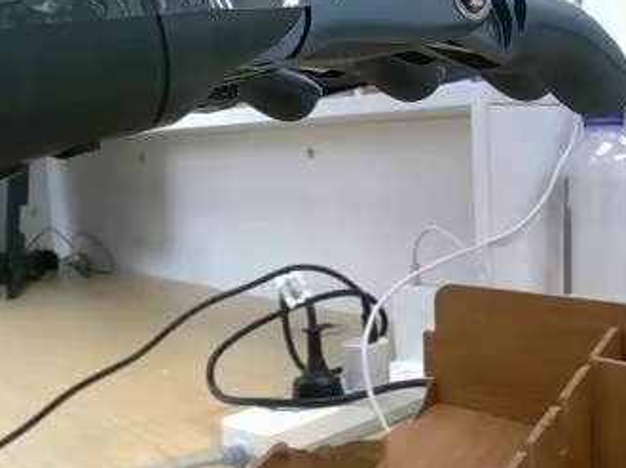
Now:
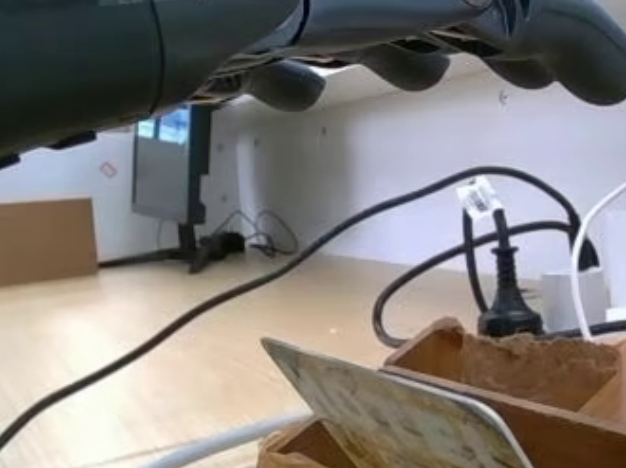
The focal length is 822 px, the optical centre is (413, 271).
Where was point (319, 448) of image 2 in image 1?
out of view
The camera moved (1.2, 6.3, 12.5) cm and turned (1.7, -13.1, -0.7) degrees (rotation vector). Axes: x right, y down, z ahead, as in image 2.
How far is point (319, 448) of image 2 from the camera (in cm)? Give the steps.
In image 1: out of view, so can't triangulate
Depth by eye ≈ 15.9 cm
